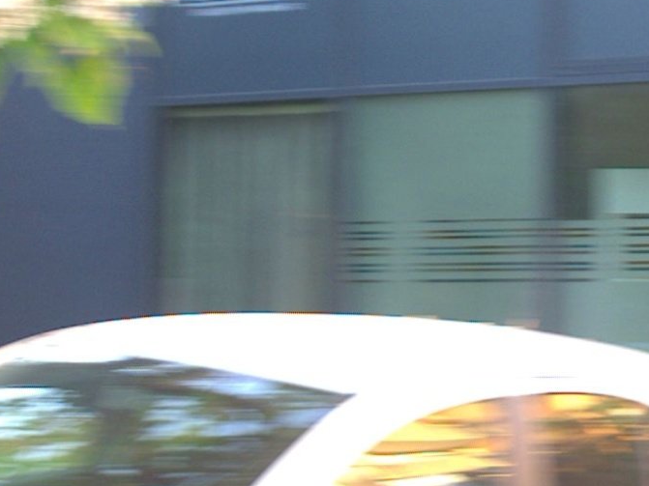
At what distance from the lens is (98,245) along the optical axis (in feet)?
81.0

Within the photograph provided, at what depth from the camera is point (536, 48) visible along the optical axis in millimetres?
22073

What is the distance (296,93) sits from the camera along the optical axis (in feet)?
76.7

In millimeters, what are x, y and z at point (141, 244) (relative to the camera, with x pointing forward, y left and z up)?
(24437, 1343, -17)

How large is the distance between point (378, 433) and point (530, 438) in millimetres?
584

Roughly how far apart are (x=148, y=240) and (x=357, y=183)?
2975 millimetres

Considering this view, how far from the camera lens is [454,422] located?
27.2ft

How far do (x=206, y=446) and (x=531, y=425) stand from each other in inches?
40.4

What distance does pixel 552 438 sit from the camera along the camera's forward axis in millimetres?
8567

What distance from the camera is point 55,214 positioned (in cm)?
2500

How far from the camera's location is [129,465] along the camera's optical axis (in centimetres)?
920

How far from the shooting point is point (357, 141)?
26920mm

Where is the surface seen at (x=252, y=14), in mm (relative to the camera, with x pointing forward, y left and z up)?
(23687, 509, 1613)

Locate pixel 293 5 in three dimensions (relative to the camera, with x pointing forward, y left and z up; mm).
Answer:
(23433, 217, 1665)

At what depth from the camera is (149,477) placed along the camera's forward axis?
924 centimetres
